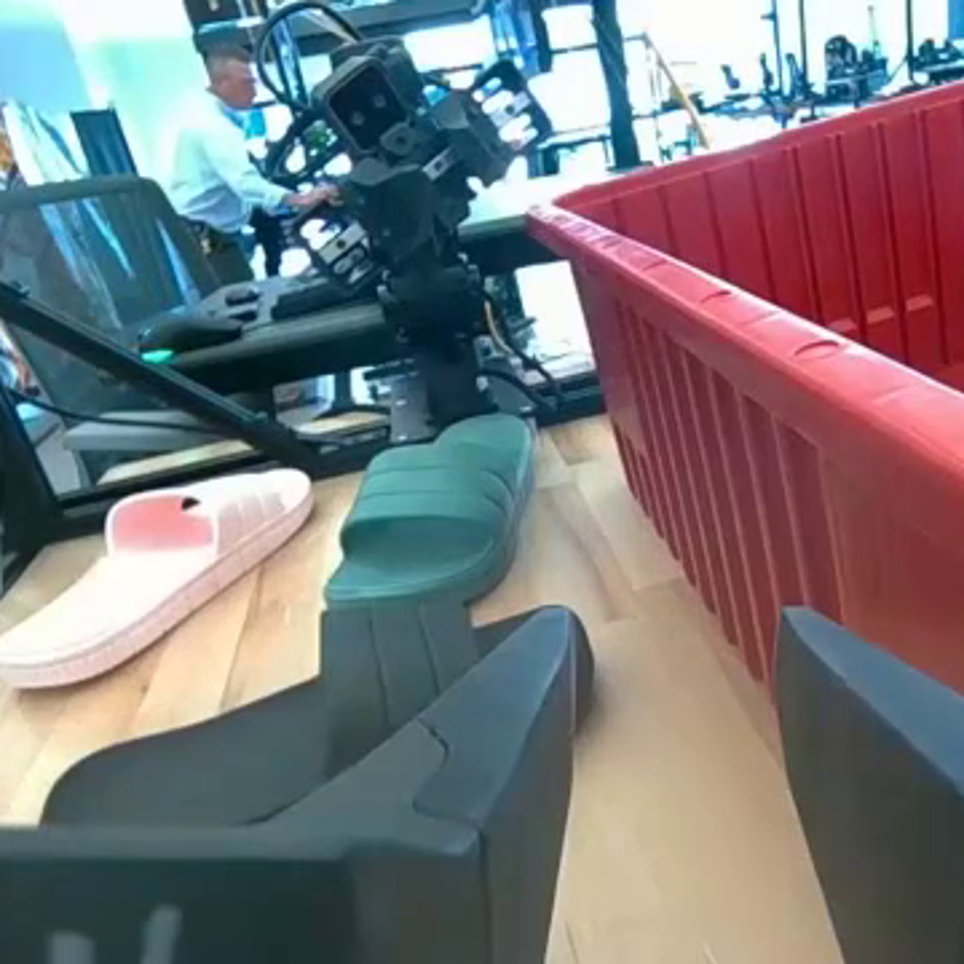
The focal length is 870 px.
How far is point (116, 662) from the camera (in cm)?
51.0
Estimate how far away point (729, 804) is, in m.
0.338
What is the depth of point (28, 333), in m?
0.681
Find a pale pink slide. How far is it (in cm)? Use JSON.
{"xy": [191, 534], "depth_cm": 58.5}
